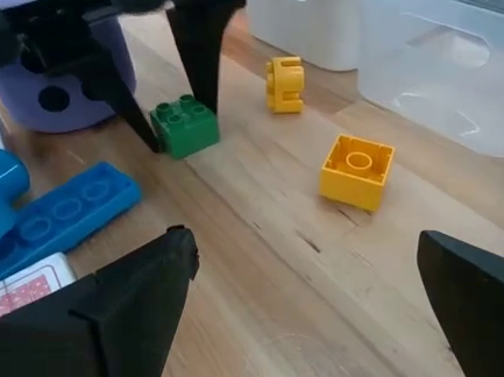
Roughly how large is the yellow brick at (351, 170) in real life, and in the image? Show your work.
Actual size ≈ 3.2 cm
Opposite edges: (324, 162), (385, 180)
Size in the image = √((385 − 324)² + (180 − 162)²) = 64 px
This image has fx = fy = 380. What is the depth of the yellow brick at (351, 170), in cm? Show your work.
Distance from the camera = focal length × actual size / size in the image = 380 × 3.2 / 64 = 19.0 cm
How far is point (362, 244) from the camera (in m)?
0.185
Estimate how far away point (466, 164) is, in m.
0.227
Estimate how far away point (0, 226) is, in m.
0.162
